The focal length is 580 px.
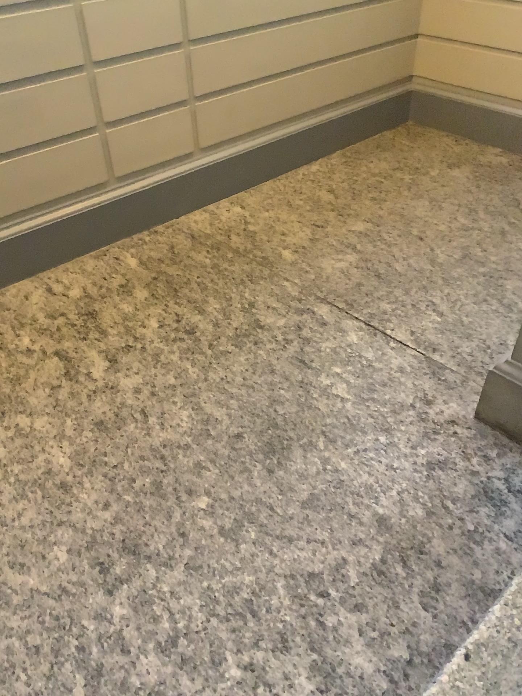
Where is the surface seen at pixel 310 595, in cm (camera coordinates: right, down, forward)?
(15, 76, 172)

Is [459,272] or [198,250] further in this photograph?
[198,250]

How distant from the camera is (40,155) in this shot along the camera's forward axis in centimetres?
291

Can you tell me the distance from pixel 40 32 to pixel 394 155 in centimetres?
264

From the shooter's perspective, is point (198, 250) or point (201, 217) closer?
point (198, 250)

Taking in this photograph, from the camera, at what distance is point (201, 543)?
187 cm

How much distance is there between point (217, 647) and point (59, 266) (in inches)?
88.8

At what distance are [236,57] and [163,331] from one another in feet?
6.06

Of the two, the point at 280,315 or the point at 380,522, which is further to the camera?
the point at 280,315

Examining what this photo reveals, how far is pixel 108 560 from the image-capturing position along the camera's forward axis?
1828mm

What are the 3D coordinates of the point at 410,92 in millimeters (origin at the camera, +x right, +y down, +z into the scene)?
(1222, -2012, 4684)

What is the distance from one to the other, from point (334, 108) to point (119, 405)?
9.57ft

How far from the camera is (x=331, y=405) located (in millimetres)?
2336

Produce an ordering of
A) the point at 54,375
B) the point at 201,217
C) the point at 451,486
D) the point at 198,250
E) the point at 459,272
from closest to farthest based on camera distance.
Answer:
the point at 451,486 → the point at 54,375 → the point at 459,272 → the point at 198,250 → the point at 201,217

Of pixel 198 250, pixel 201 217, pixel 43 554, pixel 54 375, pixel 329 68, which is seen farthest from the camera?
pixel 329 68

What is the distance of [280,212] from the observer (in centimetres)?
367

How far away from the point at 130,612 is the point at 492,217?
3.00 m

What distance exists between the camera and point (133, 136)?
3.23 meters

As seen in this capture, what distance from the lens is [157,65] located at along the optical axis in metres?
3.14

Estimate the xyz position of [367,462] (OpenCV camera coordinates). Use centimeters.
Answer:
(39, 44, 211)

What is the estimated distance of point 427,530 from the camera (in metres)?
1.88

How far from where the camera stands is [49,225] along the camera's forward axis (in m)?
3.08

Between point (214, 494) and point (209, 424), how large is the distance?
0.34 m
